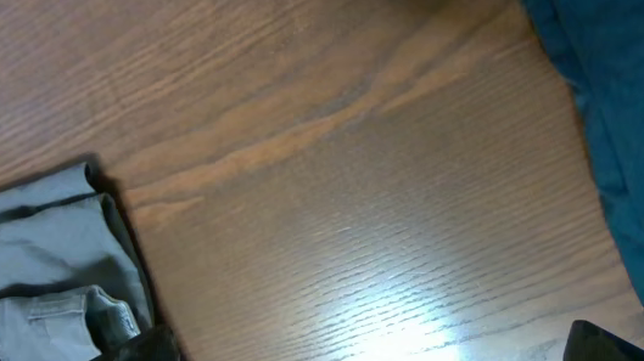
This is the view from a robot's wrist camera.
Input: How far away does the shorts seen at (43, 287) sit from the point where this was shot? Roughly is fine. Tell me briefly.
Output: It's roughly 32 cm from the lens.
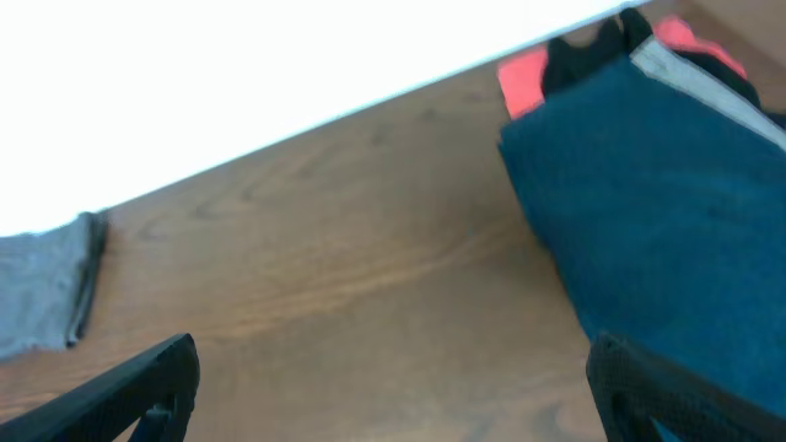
Input: How far away does the blue cloth seen at (665, 210) sit from the point where this was shot? Roughly is fine. Tell me briefly.
Output: It's roughly 42 cm from the lens.
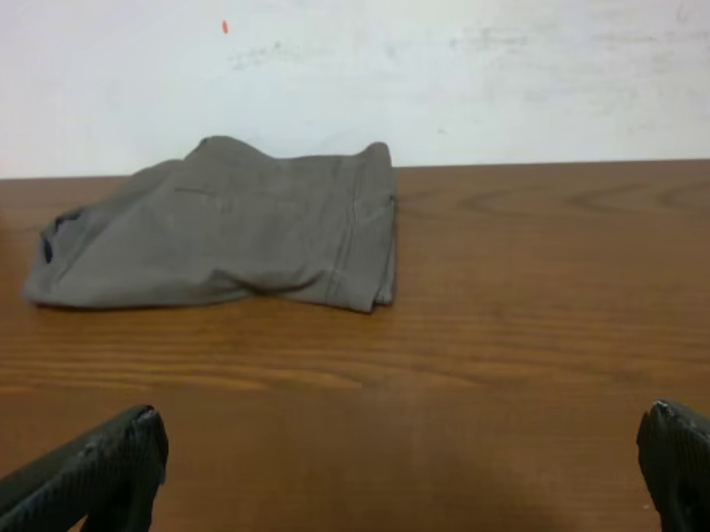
Input: How far away does the shorts seen at (220, 226) sit from the point where this was shot? Roughly is fine. Tell me briefly.
Output: It's roughly 44 cm from the lens.
